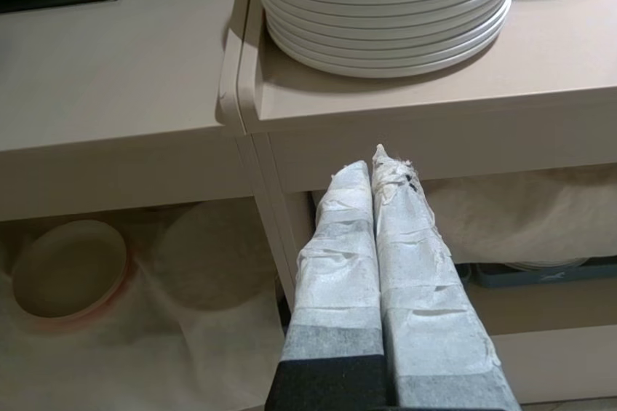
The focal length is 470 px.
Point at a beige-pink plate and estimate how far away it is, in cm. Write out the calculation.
Pixel: (72, 270)
Edges: (13, 283), (127, 254)
Size in the image = sqrt((127 - 13)**2 + (283 - 254)**2) = 118 px
True size ~ 19.1 cm
Depth = focal length * true size / size in the image = 470 * 19.1 / 118 = 76.1 cm
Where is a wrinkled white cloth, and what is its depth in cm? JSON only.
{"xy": [82, 372], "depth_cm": 74.0}
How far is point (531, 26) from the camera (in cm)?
44.3
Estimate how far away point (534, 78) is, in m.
0.391
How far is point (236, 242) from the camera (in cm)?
81.4
